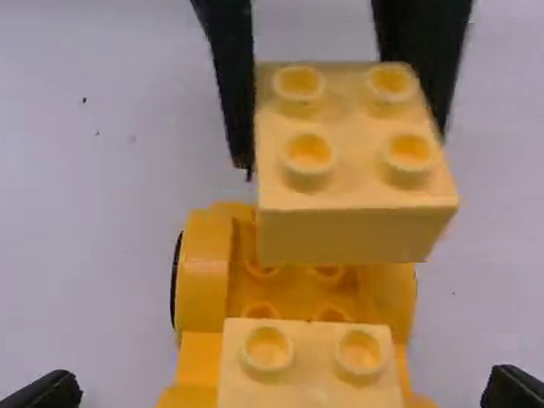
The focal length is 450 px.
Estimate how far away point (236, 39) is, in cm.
7.7
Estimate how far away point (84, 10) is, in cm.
24.1
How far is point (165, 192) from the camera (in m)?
0.157
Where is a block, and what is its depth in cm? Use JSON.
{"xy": [357, 189], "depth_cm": 7.1}
